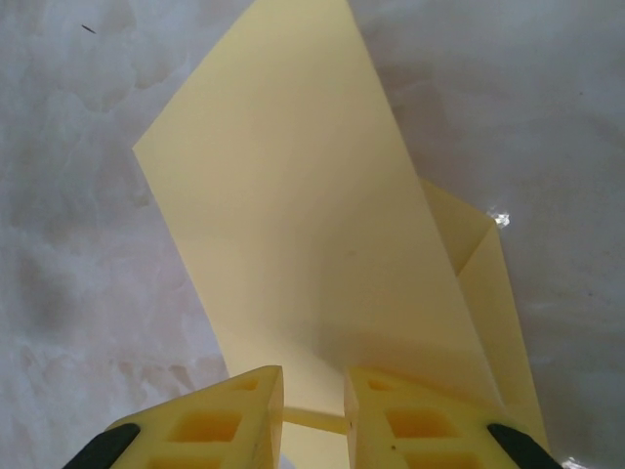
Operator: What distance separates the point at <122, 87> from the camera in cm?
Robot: approximately 15 centimetres
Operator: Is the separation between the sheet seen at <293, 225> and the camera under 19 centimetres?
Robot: yes
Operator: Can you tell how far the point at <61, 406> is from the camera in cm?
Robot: approximately 20 centimetres
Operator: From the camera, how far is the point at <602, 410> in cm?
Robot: approximately 8 centimetres
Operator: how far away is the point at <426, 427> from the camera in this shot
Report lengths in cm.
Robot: approximately 7 centimetres
